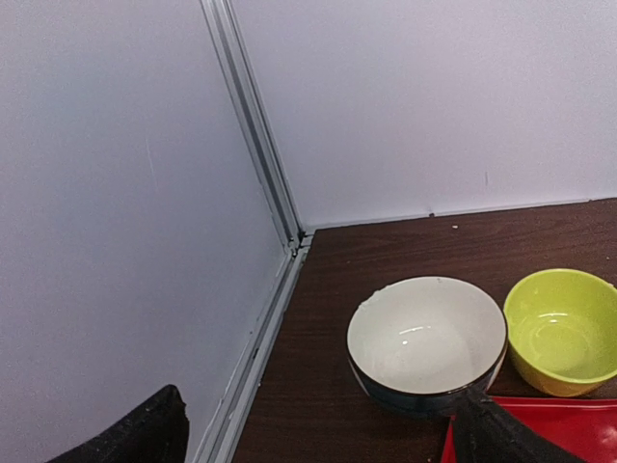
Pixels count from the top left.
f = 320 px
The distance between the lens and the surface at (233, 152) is 0.403 m.
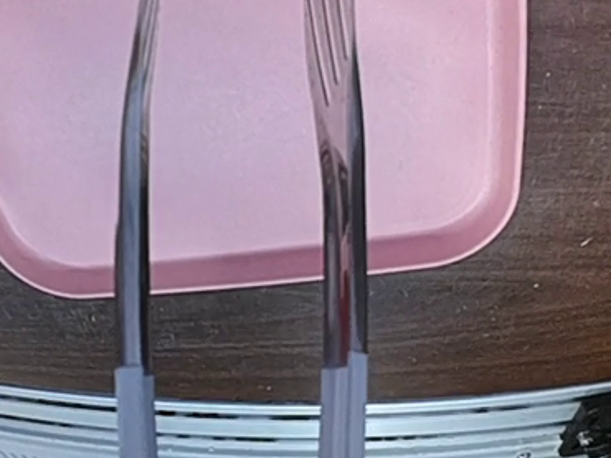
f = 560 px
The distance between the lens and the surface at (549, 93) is 0.187 m.
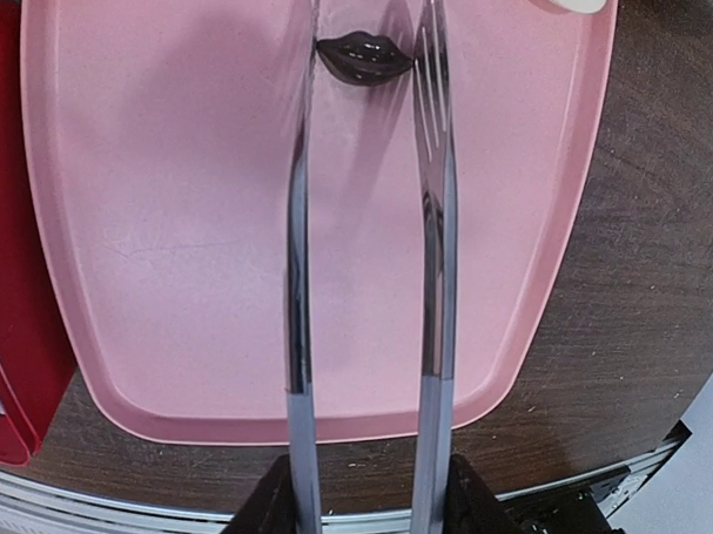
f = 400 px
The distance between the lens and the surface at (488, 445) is 0.257 m.
